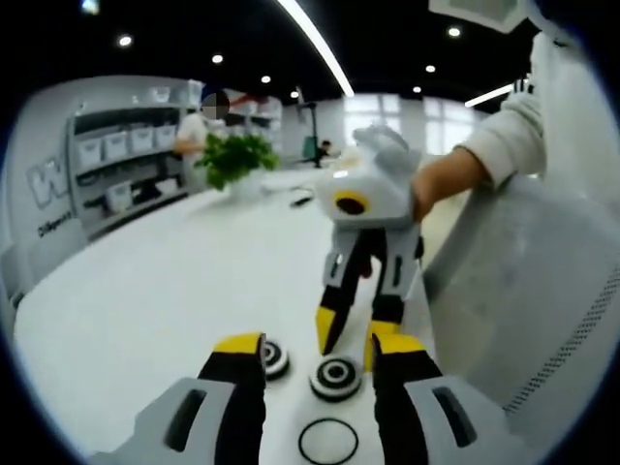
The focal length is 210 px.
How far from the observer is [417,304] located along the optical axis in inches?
8.94

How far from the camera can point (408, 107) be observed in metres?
3.869

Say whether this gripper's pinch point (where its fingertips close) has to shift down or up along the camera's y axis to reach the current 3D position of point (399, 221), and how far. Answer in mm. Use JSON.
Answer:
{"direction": "up", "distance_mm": 72}

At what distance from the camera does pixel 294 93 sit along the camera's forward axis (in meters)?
4.285

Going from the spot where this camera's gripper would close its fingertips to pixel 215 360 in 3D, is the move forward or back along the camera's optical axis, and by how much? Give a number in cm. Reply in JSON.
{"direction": "back", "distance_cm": 4.5}

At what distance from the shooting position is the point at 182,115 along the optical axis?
1733mm

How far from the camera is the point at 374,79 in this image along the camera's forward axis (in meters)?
3.453

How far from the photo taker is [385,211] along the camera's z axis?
0.496 ft

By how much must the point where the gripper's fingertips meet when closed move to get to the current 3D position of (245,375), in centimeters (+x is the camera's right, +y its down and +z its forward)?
(-3.1, -0.4, -5.1)

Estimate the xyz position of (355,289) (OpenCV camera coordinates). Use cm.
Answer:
(4.1, 5.1, 20.1)

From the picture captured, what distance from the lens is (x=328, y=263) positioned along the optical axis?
0.666 feet

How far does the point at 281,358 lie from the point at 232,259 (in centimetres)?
25.2

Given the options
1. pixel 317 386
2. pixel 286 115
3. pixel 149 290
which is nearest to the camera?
pixel 317 386

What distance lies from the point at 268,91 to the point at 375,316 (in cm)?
530.1

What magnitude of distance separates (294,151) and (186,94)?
3388 mm

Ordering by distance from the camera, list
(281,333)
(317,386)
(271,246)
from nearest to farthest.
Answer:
1. (317,386)
2. (281,333)
3. (271,246)

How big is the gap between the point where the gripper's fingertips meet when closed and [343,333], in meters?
0.099

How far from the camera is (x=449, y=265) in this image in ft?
0.805

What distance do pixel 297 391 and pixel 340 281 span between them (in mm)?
109

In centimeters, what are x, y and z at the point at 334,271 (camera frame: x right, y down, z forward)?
(2.0, 3.2, 19.7)

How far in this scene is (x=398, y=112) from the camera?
3.998 meters

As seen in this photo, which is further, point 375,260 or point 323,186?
point 375,260

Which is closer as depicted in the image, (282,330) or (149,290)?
(282,330)

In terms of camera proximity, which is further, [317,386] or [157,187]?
[157,187]

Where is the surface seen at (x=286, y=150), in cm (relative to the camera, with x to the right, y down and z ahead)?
(-72.8, -226.0, 495.2)

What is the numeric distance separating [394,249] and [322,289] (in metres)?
0.137

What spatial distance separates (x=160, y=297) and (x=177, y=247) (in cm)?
21.1
